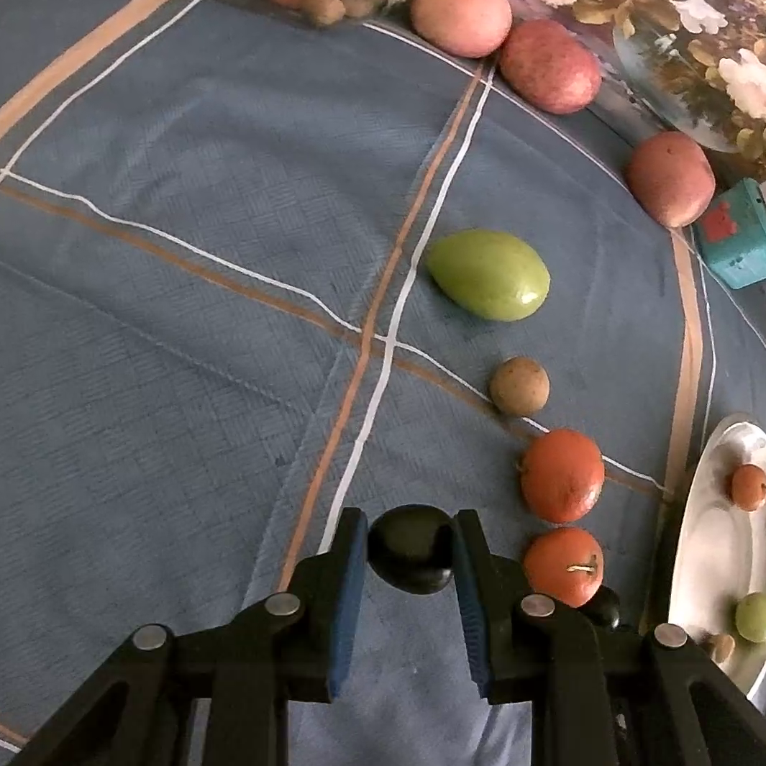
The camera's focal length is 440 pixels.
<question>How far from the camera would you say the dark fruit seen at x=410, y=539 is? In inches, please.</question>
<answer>Approx. 4.5 inches.</answer>
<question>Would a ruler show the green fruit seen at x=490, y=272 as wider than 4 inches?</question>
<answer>No.</answer>
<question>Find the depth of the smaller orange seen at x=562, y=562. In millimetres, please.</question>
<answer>Approx. 159 millimetres.</answer>
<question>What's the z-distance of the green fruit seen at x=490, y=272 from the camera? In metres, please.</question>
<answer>Approx. 0.169 metres.</answer>
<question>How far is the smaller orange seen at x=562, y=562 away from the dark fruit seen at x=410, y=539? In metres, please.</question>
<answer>Approx. 0.080 metres.</answer>
